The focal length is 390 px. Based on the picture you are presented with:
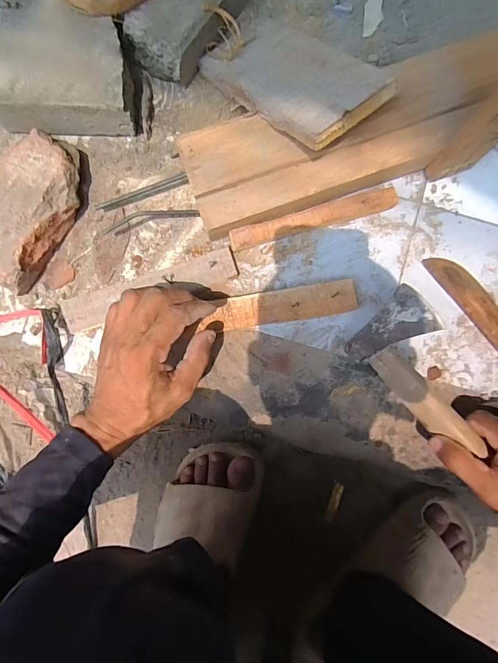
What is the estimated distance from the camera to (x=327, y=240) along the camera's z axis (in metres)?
0.455

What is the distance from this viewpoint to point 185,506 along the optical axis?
496 mm

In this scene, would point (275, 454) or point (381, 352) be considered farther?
point (275, 454)

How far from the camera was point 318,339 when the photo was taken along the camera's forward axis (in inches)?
17.85

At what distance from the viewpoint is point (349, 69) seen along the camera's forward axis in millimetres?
376

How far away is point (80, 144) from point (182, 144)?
0.139m

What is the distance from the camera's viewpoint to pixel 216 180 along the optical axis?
0.404 meters

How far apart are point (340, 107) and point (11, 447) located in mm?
588

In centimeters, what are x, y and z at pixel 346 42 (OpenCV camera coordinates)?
(11.6, -34.5, 46.1)

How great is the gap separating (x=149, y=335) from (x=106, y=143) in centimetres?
27.0

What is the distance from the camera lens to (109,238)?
0.446 meters

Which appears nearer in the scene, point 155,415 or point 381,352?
point 155,415

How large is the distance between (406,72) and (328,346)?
1.005 feet

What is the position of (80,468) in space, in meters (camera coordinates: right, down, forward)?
(-0.141, 0.114, 0.323)

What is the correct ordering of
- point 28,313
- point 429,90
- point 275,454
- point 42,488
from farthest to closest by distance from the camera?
point 275,454 > point 28,313 > point 429,90 > point 42,488

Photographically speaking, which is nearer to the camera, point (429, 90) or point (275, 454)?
point (429, 90)

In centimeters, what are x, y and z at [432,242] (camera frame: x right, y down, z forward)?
(21.8, -10.6, 45.8)

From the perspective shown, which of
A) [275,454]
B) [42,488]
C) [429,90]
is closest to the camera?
[42,488]

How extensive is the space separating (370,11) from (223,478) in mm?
611

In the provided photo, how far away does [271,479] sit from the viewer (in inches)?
21.66

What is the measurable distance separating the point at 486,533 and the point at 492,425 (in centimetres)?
29.6

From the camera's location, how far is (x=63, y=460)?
32.4cm

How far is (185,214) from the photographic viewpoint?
45.4 centimetres
